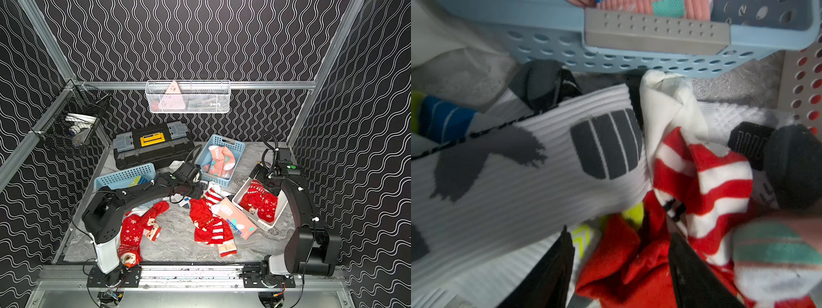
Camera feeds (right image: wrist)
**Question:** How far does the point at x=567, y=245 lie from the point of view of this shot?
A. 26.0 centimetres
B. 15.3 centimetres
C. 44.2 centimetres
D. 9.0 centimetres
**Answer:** D.

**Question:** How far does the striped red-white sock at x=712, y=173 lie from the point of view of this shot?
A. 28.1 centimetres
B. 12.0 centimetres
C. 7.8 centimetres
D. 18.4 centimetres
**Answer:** B.

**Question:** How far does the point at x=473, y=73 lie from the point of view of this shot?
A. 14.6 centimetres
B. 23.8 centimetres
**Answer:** A.

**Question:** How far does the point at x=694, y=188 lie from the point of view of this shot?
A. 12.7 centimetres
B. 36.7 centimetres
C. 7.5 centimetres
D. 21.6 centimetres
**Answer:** A.

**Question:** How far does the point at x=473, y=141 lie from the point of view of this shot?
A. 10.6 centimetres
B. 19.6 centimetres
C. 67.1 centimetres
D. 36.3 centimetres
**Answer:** A.

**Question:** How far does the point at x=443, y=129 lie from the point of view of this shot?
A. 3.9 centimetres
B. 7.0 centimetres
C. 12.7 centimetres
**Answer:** C.

